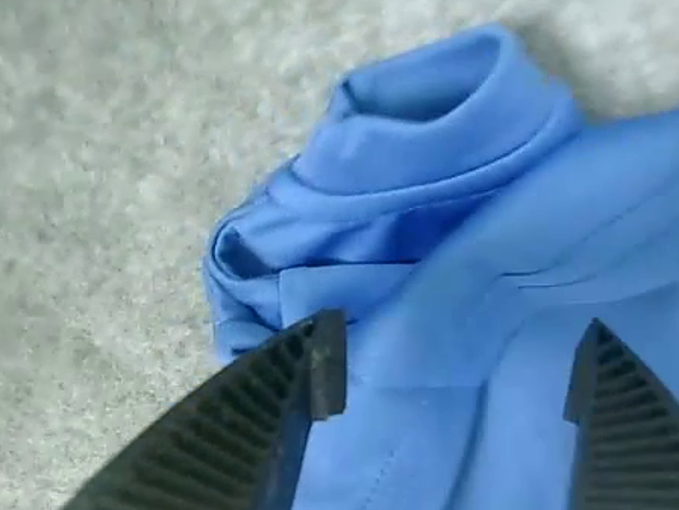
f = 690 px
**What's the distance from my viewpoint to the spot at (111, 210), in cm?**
~18.6 cm

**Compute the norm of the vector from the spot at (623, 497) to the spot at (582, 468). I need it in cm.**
~0.6 cm

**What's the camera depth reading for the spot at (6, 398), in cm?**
~21.4 cm

